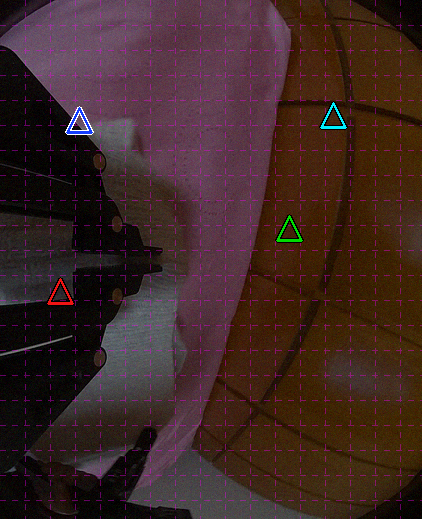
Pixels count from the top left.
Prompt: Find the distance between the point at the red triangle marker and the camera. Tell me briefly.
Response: 10.8 cm, roughly.

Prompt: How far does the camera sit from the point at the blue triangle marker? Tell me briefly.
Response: Estimated at 10.5 cm.

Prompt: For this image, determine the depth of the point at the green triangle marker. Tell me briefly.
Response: About 35.4 cm from the camera.

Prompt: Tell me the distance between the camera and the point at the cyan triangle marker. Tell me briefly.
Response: 24.5 cm from the camera.

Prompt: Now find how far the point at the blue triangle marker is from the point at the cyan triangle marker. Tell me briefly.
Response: Best guess: 40.3 cm.

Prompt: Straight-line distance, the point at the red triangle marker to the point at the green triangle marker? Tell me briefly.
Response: Somewhere around 36.3 cm.

